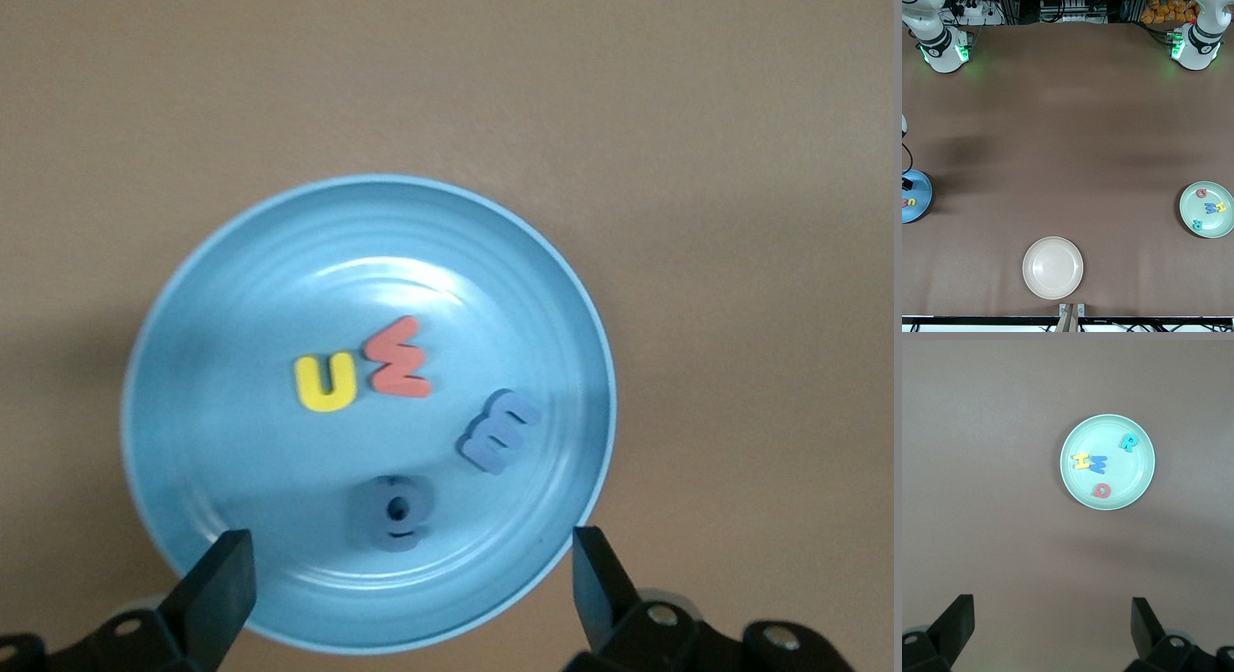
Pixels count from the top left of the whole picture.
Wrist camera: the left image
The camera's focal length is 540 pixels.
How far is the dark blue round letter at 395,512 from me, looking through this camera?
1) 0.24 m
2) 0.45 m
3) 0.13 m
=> 1
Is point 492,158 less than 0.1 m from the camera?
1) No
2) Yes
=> 1
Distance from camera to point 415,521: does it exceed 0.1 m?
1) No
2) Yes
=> 2
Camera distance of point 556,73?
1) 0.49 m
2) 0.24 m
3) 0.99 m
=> 2
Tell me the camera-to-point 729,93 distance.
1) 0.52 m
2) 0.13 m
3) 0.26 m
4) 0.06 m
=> 3
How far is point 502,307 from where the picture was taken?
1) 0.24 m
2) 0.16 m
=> 1
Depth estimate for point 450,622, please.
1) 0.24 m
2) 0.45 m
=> 1
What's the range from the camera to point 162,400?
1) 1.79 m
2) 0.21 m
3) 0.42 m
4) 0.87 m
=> 2
